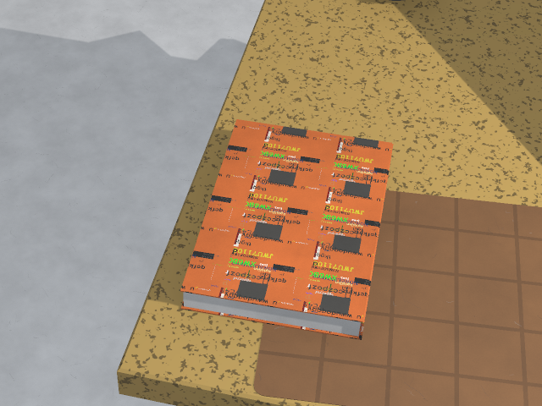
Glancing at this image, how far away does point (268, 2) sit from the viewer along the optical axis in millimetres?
1023

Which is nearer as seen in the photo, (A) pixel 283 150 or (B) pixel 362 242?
(B) pixel 362 242

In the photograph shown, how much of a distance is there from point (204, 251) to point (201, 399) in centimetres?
10.8

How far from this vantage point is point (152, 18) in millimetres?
2106

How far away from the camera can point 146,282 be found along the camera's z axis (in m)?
1.62

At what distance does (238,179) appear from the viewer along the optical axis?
0.82 meters

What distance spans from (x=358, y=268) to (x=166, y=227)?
97.3 centimetres

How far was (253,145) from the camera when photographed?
84.8 cm

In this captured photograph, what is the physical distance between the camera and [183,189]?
176.8 cm

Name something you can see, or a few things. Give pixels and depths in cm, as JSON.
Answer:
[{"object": "book", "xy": [291, 230], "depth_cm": 78.3}]

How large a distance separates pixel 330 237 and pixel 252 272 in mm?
67

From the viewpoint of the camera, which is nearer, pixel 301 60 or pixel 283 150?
pixel 283 150

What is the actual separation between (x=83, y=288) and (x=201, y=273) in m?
0.89

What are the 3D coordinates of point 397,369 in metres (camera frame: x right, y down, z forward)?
(0.085, 0.112, 0.723)

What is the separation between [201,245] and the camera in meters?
0.77

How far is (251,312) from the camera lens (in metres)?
0.74

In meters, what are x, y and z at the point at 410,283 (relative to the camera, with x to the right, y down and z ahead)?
(0.101, 0.059, 0.777)

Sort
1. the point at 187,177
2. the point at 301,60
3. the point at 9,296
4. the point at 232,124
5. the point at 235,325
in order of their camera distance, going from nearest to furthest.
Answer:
the point at 235,325 < the point at 232,124 < the point at 301,60 < the point at 9,296 < the point at 187,177
